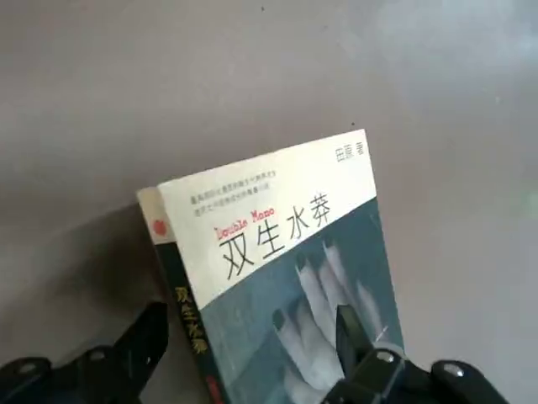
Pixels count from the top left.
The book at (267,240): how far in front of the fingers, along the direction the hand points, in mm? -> I'd say 6 mm.
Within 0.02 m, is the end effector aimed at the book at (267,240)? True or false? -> false
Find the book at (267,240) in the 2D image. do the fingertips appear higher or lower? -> In the 2D image, the fingertips appear lower than the book at (267,240).
